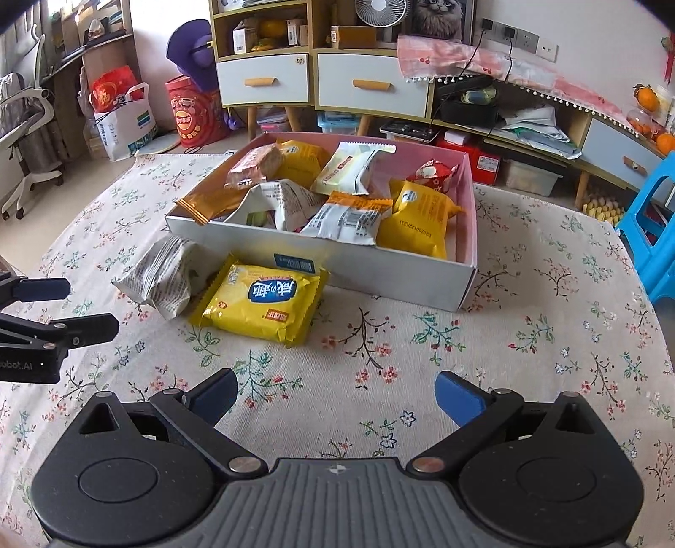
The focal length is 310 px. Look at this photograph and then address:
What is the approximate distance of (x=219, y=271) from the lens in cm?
22.9

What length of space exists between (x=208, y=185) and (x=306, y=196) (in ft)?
0.360

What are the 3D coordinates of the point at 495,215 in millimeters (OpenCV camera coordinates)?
(173, -91, 308)

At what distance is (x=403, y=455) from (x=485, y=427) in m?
0.106

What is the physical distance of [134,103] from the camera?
1072 millimetres

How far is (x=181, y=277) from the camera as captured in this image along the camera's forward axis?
0.208 metres

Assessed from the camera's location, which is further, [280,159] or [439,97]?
[439,97]

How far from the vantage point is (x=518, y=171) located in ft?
2.963

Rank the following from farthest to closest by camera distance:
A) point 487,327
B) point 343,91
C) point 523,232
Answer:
1. point 343,91
2. point 523,232
3. point 487,327

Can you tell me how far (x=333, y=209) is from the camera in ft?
0.688

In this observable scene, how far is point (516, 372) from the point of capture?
189mm

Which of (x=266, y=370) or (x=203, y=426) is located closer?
(x=203, y=426)

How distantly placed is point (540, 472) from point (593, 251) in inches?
14.24

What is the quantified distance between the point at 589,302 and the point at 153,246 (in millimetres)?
385

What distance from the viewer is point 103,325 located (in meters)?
0.160

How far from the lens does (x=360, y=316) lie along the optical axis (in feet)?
0.721

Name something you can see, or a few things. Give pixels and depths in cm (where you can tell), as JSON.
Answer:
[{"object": "yellow cracker packet", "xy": [262, 304], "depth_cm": 20.2}, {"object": "blue plastic stool", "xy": [652, 228]}, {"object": "white packet", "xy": [163, 278], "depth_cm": 20.4}]

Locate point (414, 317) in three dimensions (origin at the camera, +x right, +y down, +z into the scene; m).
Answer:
(0.054, 0.014, 0.219)
